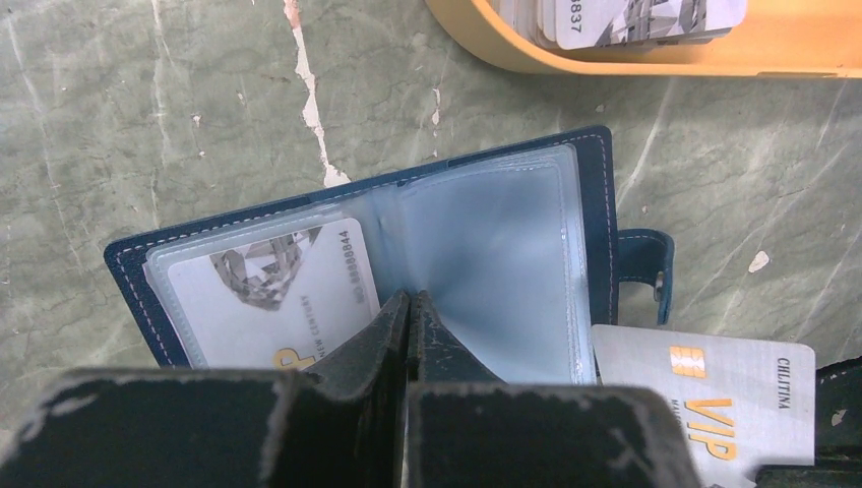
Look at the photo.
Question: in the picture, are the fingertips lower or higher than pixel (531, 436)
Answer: higher

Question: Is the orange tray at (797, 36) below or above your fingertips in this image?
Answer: above

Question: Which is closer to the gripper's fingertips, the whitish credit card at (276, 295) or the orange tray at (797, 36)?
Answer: whitish credit card

